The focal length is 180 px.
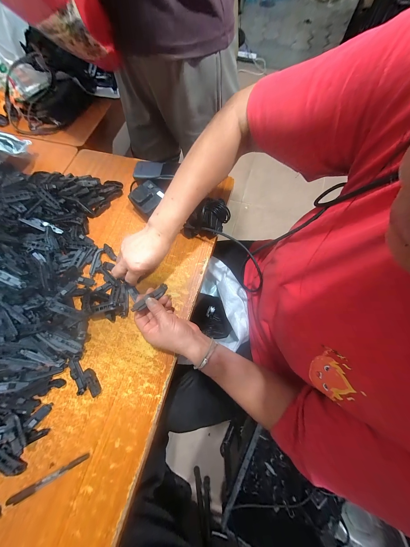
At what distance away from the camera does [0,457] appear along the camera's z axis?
1.013 feet

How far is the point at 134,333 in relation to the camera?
37.8cm

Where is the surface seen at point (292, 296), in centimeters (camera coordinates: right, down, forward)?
(13.9, 3.7, 28.0)

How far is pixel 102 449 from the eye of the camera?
31.6cm

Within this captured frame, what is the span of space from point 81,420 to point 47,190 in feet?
1.719

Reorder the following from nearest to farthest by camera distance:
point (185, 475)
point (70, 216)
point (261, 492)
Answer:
point (70, 216), point (261, 492), point (185, 475)

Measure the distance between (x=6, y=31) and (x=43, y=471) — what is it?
1105 mm

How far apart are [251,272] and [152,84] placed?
49.0cm

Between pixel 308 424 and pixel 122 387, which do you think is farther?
pixel 122 387

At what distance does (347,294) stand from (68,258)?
21.75 inches

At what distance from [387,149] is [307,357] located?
0.245 meters

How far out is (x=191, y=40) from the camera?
334 mm

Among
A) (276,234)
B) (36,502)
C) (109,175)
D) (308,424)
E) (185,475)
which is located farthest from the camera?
(276,234)

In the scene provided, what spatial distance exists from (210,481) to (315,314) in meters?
0.958

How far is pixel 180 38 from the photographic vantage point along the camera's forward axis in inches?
13.07

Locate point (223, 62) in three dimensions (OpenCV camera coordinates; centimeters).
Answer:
(4.0, -45.3, 38.0)

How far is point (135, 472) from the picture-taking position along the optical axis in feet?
1.003

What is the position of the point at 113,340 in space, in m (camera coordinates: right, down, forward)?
(-0.195, 0.143, 0.375)

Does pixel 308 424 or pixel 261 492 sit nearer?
pixel 308 424

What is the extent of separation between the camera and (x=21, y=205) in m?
0.419

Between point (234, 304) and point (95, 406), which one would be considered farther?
point (234, 304)

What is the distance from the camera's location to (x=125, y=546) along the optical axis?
36.7cm

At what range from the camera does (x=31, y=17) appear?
1.102 ft
